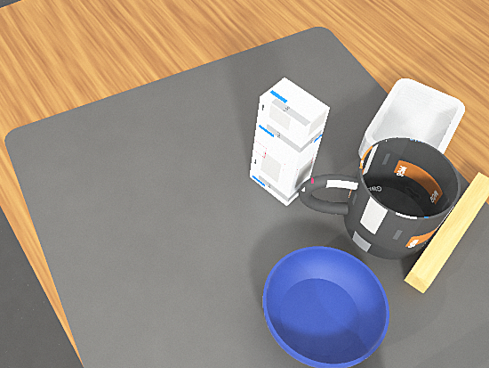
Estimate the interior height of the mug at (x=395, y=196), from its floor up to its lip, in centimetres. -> 6.3
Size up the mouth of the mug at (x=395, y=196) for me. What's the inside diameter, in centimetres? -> 6.9
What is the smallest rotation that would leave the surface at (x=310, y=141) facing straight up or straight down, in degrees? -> 90
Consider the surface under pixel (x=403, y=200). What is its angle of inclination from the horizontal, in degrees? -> 0
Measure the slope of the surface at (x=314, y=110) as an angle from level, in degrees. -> 0
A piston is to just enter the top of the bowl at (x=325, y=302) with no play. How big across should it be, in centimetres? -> 8.3
